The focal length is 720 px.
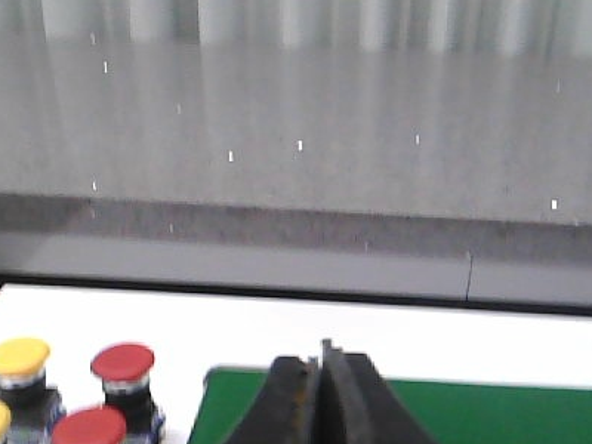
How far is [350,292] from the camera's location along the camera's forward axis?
0.64m

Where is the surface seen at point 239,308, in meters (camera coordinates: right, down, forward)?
(-0.050, 0.076, 0.634)

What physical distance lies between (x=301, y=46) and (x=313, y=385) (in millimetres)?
1054

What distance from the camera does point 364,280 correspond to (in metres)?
0.63

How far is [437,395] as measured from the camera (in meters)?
0.43

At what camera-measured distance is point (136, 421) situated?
455 mm

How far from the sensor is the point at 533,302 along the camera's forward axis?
24.41 inches

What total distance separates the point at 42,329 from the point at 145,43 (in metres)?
0.65

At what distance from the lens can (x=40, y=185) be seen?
637 millimetres

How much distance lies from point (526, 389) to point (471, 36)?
78.5 cm

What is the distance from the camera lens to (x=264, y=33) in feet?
3.75

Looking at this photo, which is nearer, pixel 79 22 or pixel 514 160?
pixel 514 160

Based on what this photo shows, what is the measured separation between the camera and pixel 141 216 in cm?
62.2

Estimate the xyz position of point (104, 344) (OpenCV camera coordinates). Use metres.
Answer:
(-0.154, 0.098, 0.588)

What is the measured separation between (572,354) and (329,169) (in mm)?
264

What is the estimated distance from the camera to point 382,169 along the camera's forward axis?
2.208 feet

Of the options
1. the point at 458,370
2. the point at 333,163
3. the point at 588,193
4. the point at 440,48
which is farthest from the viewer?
the point at 440,48

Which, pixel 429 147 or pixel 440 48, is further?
pixel 440 48

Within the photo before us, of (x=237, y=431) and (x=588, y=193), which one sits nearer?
(x=237, y=431)

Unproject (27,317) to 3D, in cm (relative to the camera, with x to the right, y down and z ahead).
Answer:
(-22.7, 8.1, 62.3)

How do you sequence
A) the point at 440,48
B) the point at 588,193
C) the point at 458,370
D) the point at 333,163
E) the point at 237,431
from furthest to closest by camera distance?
1. the point at 440,48
2. the point at 333,163
3. the point at 588,193
4. the point at 458,370
5. the point at 237,431

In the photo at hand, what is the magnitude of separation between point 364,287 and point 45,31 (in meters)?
0.79

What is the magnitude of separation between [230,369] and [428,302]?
0.24 m
